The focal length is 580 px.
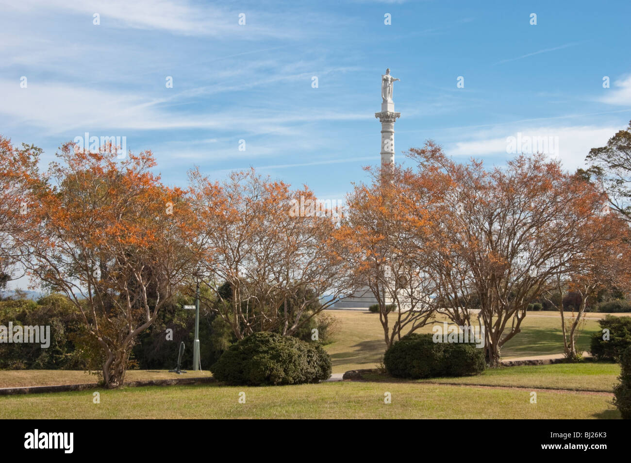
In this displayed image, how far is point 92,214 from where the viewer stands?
16094 millimetres

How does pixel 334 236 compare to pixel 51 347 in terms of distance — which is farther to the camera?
pixel 51 347

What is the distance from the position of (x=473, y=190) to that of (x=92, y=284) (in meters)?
13.2

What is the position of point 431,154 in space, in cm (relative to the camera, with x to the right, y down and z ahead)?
(439, -292, 2195)

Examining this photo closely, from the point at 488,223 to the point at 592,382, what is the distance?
7347mm

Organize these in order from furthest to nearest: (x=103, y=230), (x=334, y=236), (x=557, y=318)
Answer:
(x=557, y=318), (x=334, y=236), (x=103, y=230)

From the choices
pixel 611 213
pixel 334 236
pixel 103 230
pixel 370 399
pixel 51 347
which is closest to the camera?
pixel 370 399

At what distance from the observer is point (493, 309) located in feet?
74.1

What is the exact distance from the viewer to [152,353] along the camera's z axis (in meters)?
34.0

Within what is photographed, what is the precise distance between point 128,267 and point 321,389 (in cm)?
733

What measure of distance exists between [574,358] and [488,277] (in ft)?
20.6

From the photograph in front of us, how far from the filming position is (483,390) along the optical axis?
14.4 metres

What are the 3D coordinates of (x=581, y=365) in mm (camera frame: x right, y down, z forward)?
(10202, 5124, 22281)

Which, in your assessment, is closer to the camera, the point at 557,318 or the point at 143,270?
the point at 143,270

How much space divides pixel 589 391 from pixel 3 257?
16360 mm

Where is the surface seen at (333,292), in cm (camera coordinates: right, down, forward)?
(65, 225, 2131)

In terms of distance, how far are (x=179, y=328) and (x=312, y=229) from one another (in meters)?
17.7

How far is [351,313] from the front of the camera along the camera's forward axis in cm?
4503

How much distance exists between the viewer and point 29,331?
28.3 meters

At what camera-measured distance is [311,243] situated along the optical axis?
2031 cm

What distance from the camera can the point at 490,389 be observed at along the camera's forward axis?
14602 millimetres

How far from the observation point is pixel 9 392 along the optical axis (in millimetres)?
16297

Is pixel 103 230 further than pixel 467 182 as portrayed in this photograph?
No
